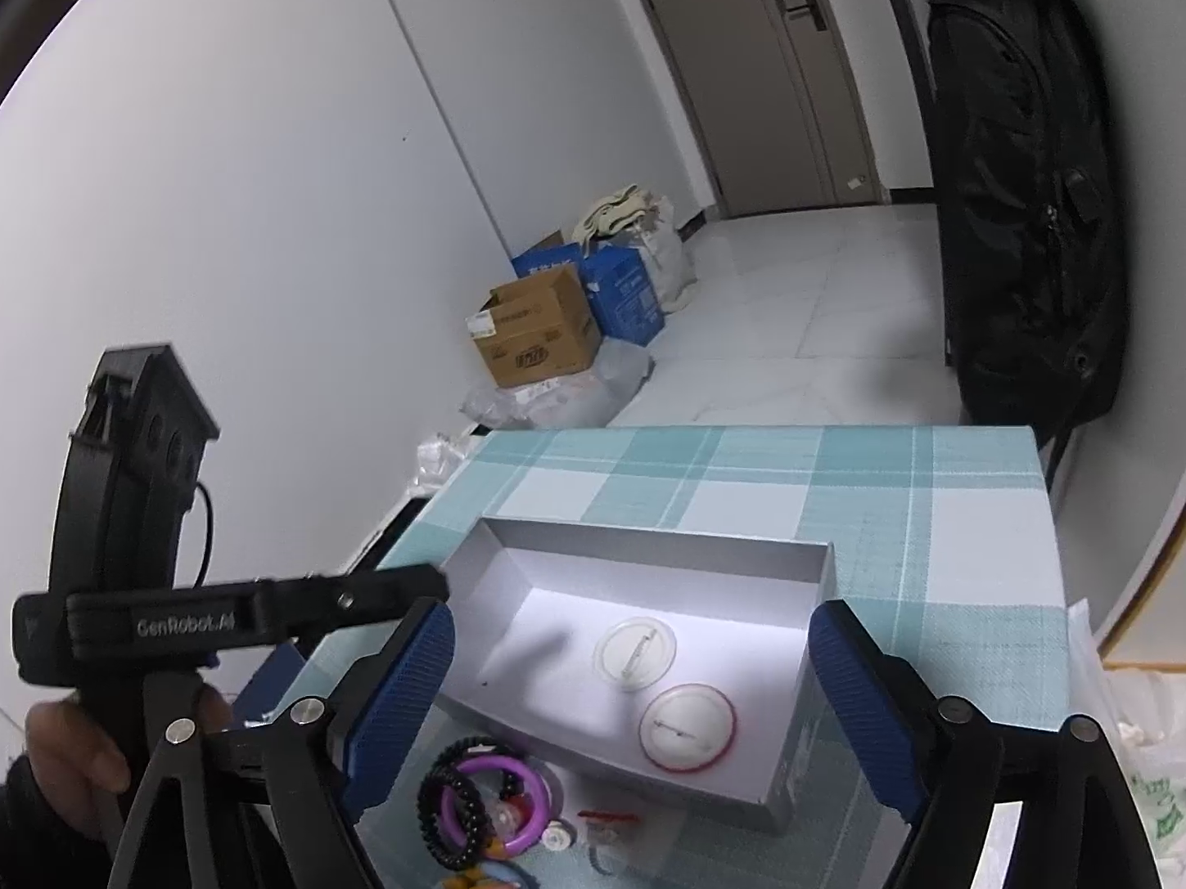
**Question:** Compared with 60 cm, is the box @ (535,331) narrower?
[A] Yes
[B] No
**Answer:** [A]

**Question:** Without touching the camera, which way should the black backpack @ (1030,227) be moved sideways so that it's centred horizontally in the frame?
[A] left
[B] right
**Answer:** [A]

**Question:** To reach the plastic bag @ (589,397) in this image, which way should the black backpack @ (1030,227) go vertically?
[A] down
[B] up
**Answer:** [A]

